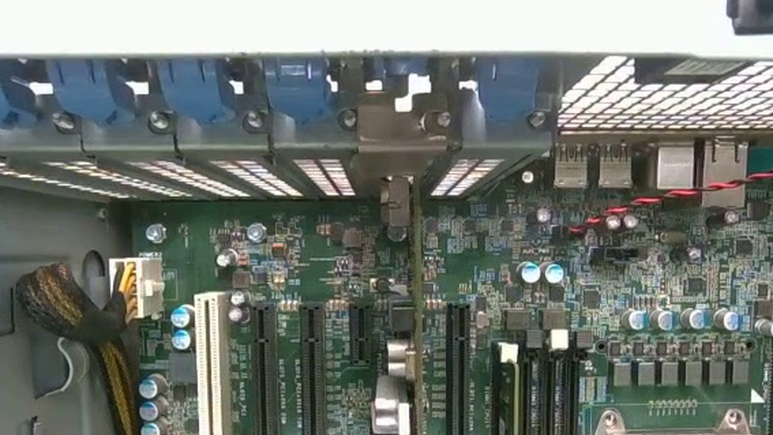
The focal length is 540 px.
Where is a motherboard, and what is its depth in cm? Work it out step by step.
Pixel: (588, 363)
Edges: (141, 355), (772, 370)
Span in pixels = √((772 - 141)² + (370 - 355)²) = 631 px
Actual span ≈ 27.5 cm
Distance from the camera = focal length · actual span / span in pixels = 540 · 27.5 / 631 = 23.5 cm
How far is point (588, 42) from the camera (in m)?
0.076
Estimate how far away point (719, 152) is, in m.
0.198
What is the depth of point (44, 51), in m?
0.074
